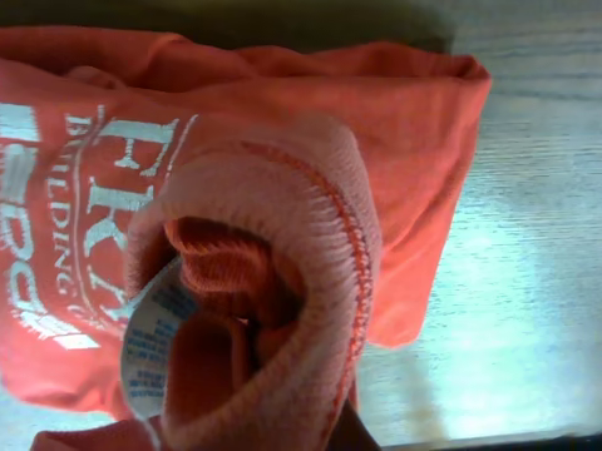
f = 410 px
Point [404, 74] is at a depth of sixteen centimetres.
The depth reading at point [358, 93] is fifteen centimetres.
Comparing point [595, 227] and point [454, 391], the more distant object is point [454, 391].
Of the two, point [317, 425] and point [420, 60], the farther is point [420, 60].
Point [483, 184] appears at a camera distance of twenty-two centimetres.
